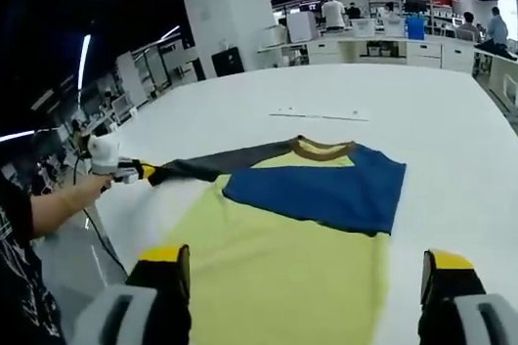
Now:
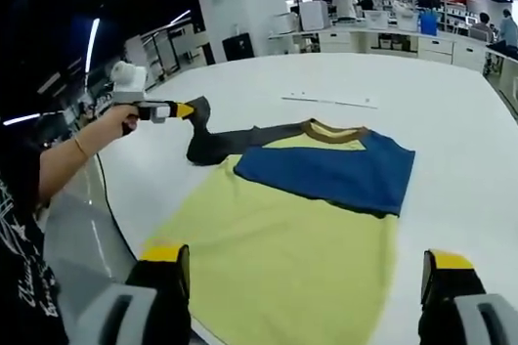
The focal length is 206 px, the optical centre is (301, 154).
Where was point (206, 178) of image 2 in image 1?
[196, 201]
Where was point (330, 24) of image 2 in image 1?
[318, 35]
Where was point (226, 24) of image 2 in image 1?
[214, 39]
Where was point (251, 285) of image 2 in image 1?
[244, 308]
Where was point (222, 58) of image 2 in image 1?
[212, 73]
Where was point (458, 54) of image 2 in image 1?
[447, 56]
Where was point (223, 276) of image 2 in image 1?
[216, 299]
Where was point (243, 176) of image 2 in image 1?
[232, 198]
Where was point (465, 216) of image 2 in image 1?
[460, 227]
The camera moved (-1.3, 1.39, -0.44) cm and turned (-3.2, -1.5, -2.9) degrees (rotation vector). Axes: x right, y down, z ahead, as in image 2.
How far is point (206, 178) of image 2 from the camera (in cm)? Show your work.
In image 1: (196, 201)
Lens distortion: too large to triangulate
Estimated depth ≈ 38.2 cm
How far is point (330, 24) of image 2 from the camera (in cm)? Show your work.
In image 1: (318, 35)
Lens distortion: too large to triangulate
Estimated depth ≈ 235.8 cm
